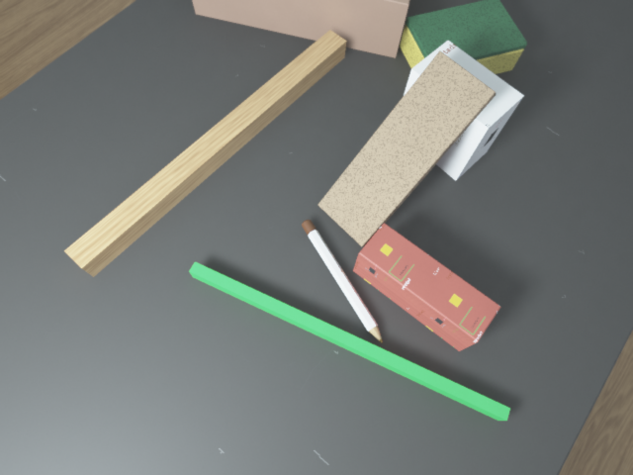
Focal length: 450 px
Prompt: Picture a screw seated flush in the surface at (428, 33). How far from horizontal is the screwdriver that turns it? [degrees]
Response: 90 degrees

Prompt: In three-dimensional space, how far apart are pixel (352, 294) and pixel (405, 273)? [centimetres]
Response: 5 cm

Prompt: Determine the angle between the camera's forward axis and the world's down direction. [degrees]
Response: 23 degrees

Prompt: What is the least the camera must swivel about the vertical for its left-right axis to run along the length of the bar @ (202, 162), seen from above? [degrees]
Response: 49 degrees

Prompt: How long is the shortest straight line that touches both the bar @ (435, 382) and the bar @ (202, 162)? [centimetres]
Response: 5 cm

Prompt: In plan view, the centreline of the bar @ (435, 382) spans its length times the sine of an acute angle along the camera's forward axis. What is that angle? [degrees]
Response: 25 degrees

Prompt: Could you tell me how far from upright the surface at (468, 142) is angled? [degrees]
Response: 0 degrees

